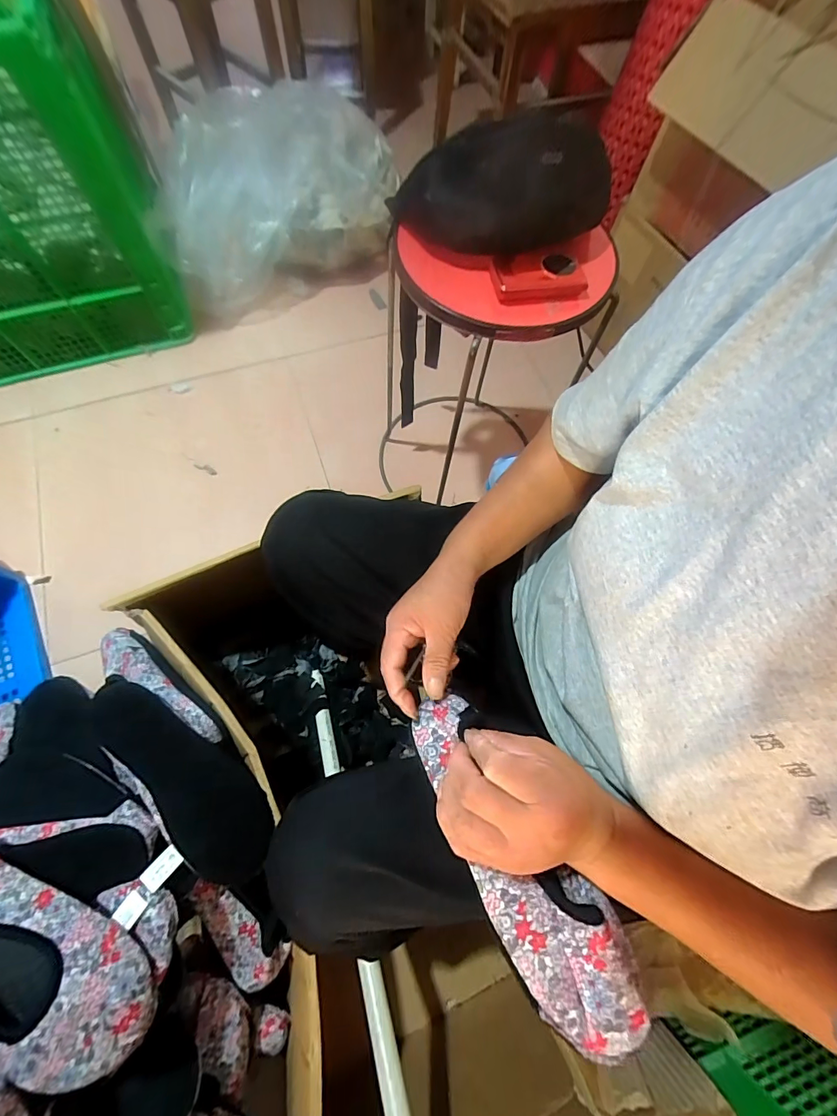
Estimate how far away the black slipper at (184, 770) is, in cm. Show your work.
Edge pixels: (111, 678), (253, 879)
Physical span parallel to the image plane ≈ 28.9 cm
Apparent span = sqrt((253 - 111)^2 + (879 - 678)^2) = 246 px
Focal length ≈ 420 px
Distance from the camera = focal length * physical span / apparent span = 420 * 28.9 / 246 = 49.3 cm
